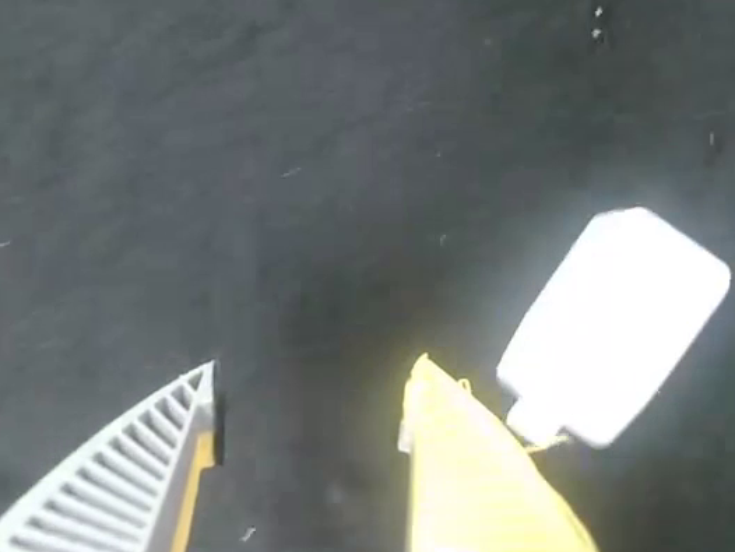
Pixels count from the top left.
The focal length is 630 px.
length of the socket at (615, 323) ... 6.3 cm.
